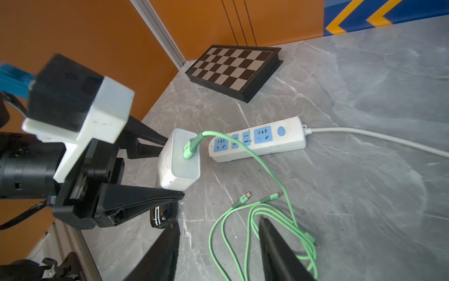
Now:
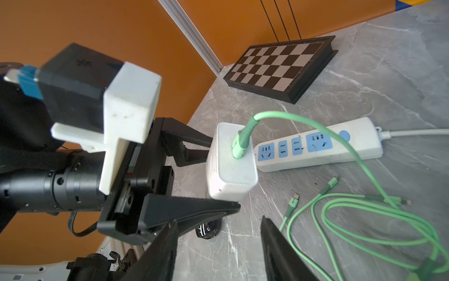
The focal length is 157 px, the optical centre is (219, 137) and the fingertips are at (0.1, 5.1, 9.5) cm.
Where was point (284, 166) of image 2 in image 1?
[236, 156]
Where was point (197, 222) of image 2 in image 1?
[148, 207]
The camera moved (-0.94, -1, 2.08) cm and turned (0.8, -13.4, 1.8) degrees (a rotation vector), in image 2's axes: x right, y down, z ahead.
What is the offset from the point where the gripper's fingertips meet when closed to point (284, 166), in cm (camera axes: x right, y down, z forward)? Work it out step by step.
In image 1: (236, 156)
Lens distortion: small
Corrected for the turn = (236, 156) rotated by (-0.8, 13.4, -1.8) degrees = (276, 158)
Shift in x = 276 - 284 = -8 px, too small to triangulate
Depth by eye: about 28.3 cm
Right of the camera: about 11.7 cm
Down from the camera: about 4.9 cm
Offset = (right, down, depth) - fingertips = (11.7, 4.9, 28.3) - (0.1, 5.1, 9.5) = (11.6, -0.2, 18.8) cm
Is that point where the fingertips would close? no
